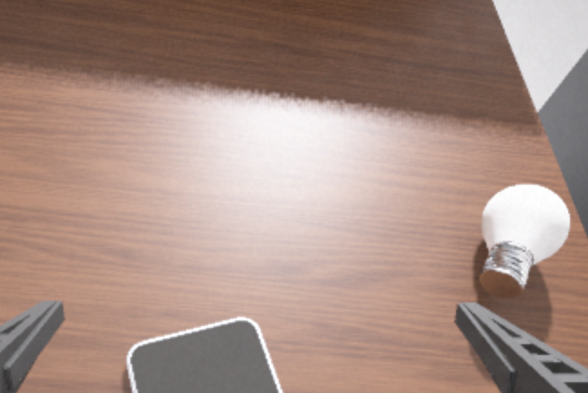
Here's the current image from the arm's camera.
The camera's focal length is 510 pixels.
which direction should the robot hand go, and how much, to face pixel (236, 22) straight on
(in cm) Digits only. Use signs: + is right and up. -2.2, 8.1
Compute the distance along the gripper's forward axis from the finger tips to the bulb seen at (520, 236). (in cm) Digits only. 19.4
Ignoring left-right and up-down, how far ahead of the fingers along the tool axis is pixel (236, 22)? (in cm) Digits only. 40.2
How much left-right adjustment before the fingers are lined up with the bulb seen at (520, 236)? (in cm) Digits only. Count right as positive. 16.2
